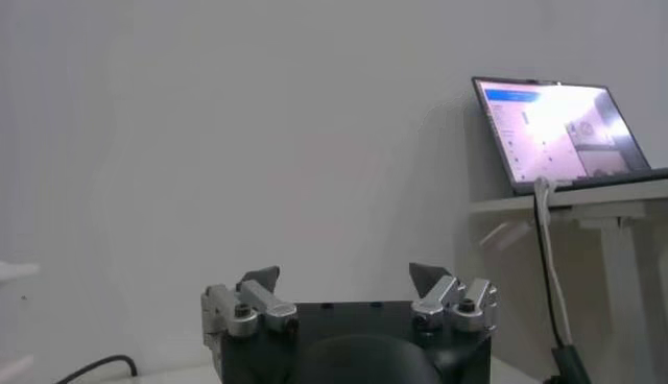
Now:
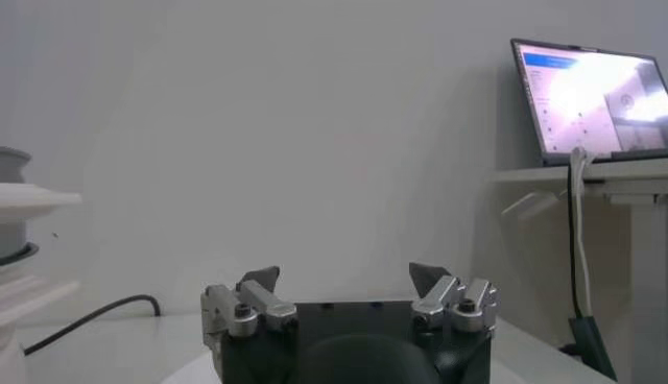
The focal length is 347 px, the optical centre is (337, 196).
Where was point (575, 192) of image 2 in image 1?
[542, 220]
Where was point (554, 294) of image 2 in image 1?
[542, 322]
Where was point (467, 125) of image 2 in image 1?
[438, 160]
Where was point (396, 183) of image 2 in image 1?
[373, 220]
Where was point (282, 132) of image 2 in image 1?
[257, 178]
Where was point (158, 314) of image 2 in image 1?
[135, 374]
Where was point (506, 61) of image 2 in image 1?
[469, 97]
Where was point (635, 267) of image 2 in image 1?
[612, 290]
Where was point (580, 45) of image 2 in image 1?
[537, 79]
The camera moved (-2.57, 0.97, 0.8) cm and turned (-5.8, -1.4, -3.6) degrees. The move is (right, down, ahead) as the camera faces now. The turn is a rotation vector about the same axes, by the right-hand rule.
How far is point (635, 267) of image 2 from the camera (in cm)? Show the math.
Match in image 1: (612, 290)
Lens distortion: small
With the camera's turn undone = (612, 290) rotated by (5.8, 1.4, 3.6) degrees = (614, 272)
Shift in x = 614 − 635 = -21 px
Pixels from centre = 614 − 337 = 277 px
Depth = (focal length × move right − pixels from centre × move ahead) ÷ shift = (347 × (-2.57) − 277 × 0.8) ÷ (-21) = (-891.79 − 221.6) ÷ (-21) = -1113.39 ÷ (-21) = 53.0 cm
